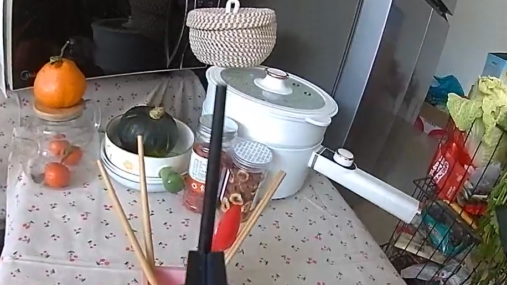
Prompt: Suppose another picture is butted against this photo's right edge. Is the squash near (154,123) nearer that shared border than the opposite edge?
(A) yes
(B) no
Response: B

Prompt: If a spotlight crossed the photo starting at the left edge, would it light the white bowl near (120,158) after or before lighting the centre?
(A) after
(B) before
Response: B

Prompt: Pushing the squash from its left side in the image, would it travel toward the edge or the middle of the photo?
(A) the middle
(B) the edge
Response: A

